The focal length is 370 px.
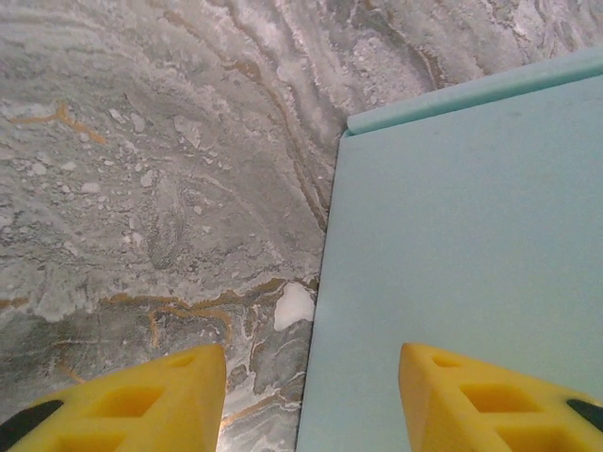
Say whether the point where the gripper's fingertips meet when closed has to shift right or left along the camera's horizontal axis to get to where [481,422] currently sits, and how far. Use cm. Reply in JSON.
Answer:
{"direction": "right", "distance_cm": 2.6}

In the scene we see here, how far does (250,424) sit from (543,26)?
0.36m

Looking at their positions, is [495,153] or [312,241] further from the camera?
[312,241]

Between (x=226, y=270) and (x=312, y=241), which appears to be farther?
(x=312, y=241)

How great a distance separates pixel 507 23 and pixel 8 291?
319 mm

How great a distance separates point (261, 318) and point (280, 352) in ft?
0.05

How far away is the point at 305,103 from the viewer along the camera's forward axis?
150 mm

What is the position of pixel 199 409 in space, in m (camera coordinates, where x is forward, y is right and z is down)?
(0.074, -0.022, 0.037)

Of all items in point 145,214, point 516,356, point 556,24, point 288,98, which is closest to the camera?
point 516,356

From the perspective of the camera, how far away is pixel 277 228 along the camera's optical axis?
0.14m

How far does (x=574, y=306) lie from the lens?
86mm

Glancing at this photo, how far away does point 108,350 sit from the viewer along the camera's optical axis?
0.11 meters

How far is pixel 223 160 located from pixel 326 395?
93 mm

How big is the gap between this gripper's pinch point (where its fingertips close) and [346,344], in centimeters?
4.3

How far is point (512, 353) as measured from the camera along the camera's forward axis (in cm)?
9.2

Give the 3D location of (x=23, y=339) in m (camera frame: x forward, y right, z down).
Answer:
(0.094, -0.073, 0.029)

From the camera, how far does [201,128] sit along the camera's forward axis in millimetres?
123

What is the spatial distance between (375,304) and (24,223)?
0.345 ft

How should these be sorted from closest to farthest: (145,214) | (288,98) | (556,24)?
(145,214)
(288,98)
(556,24)

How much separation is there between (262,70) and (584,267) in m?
0.12

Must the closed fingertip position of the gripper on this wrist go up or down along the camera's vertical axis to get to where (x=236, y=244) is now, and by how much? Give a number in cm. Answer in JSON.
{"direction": "up", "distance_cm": 2.9}

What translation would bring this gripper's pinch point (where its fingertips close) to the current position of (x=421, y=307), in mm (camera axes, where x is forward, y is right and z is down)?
(20, 34, -10)

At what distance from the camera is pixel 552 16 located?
0.31 m

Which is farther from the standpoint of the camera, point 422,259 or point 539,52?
point 539,52

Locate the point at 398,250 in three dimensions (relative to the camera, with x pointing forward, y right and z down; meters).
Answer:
(0.124, 0.031, 0.008)

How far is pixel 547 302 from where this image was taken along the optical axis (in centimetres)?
8.9

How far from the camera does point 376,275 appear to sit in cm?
12.9
